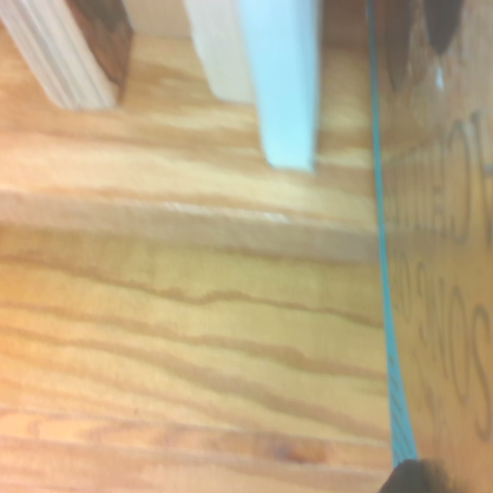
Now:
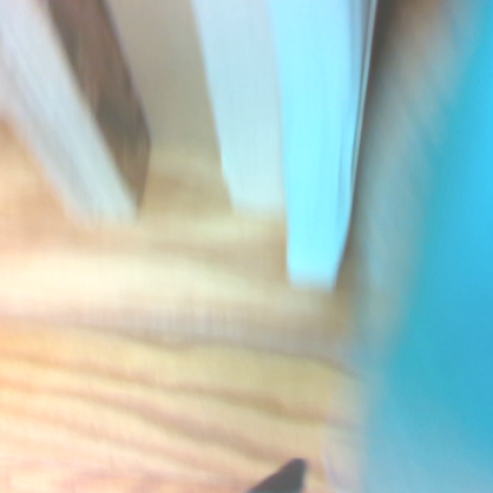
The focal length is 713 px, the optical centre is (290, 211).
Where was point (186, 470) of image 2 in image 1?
[210, 420]
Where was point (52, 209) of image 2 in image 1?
[37, 96]
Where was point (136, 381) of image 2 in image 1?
[159, 335]
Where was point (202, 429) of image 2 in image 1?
[225, 382]
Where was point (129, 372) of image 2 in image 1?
[152, 326]
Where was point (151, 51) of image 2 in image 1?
out of view
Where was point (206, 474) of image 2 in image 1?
[230, 425]
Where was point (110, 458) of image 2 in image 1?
[134, 408]
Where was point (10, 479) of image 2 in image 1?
[37, 429]
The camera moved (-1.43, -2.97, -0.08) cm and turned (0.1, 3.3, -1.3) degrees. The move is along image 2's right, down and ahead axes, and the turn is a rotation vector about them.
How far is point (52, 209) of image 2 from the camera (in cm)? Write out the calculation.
Same point in image 1: (37, 96)
Lens distortion: small
Corrected for the turn = (37, 96) rotated by (-0.1, -3.3, 1.3) degrees = (-7, 88)
Parallax in y = 88 - 209 = -121 px
Pixels from centre = 88 - 211 = -123 px
Depth = (focal length * move down - pixels from centre * move ahead) / parallax = (713 * (-2.97) - (-123) * (-0.08)) / (-121) = (-2117.61 - 9.84) / (-121) = -2127.45 / (-121) = 17.6 cm
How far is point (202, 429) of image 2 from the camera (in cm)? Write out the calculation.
Same point in image 1: (225, 382)
Lens distortion: small
Corrected for the turn = (225, 382) rotated by (-0.1, -3.3, 1.3) degrees = (179, 383)
Parallax in y = 383 - 429 = -46 px
Pixels from centre = 383 - 211 = 172 px
Depth = (focal length * move down - pixels from centre * move ahead) / parallax = (713 * (-2.97) - 172 * (-0.08)) / (-46) = (-2117.61 - (-13.76)) / (-46) = -2103.85 / (-46) = 45.7 cm
